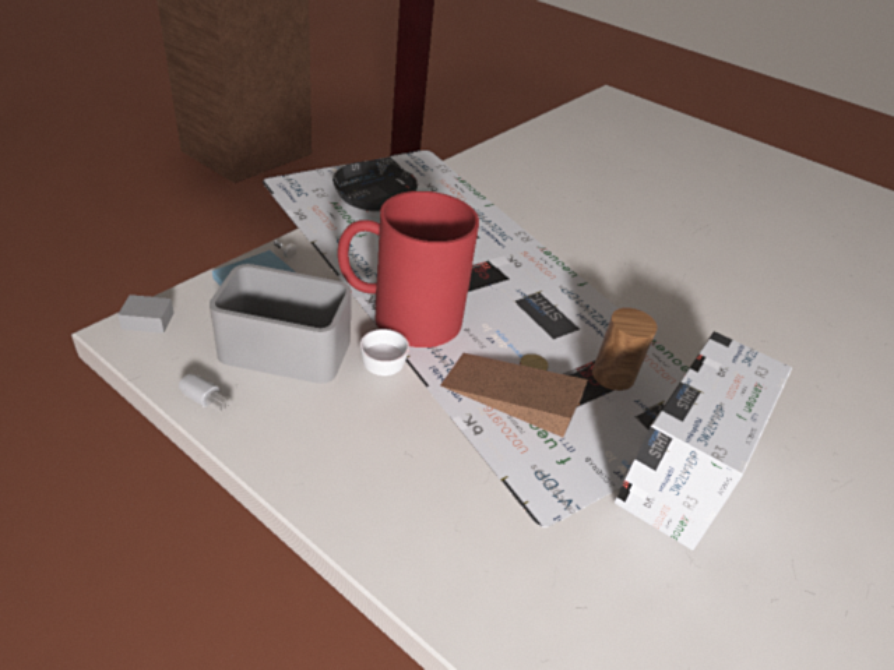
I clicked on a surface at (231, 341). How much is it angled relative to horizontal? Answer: 90 deg
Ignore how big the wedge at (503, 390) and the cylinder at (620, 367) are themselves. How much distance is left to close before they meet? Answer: 0.03 metres
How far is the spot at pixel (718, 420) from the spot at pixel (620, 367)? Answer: 0.13 metres
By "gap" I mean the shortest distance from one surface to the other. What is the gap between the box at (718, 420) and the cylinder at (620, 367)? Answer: 0.04 metres
